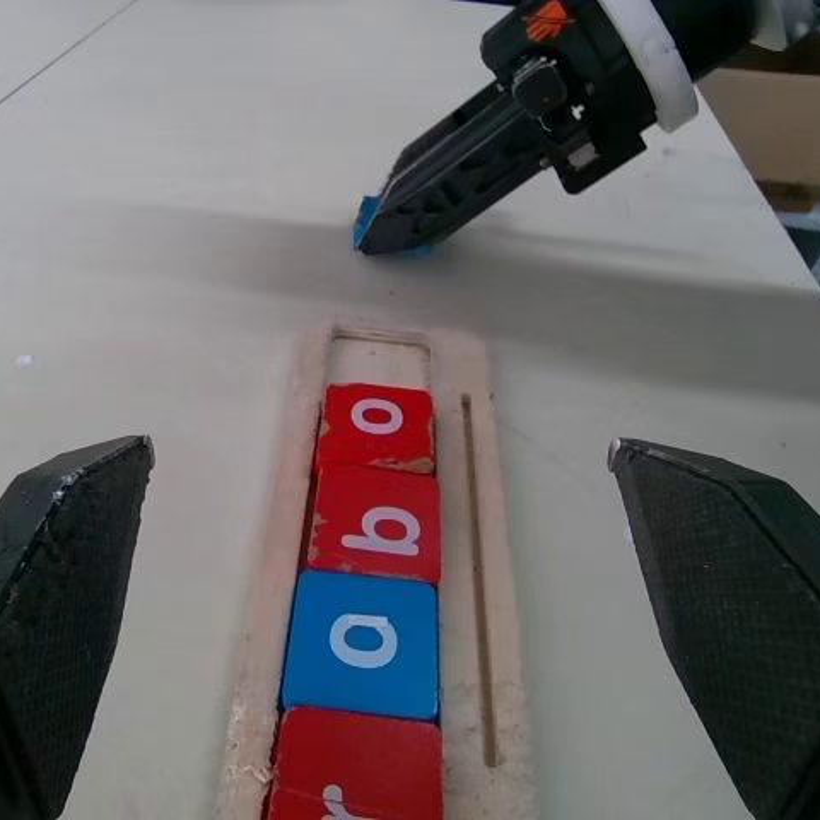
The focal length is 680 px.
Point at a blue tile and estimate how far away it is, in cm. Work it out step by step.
Pixel: (364, 632)
Opposite edges: (291, 637), (438, 652)
Apparent size = sqrt((438 - 291)^2 + (652 - 637)^2) = 148 px
Real size: about 3.1 cm
Distance = focal length * real size / apparent size = 680 * 3.1 / 148 = 14.2 cm
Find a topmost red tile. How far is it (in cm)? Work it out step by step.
Pixel: (376, 426)
Opposite edges: (322, 422), (433, 432)
Apparent size = sqrt((433 - 322)^2 + (432 - 422)^2) = 111 px
Real size: about 3.0 cm
Distance = focal length * real size / apparent size = 680 * 3.0 / 111 = 18.4 cm
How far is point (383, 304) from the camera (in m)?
0.242
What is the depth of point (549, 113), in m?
0.208
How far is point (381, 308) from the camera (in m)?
0.240
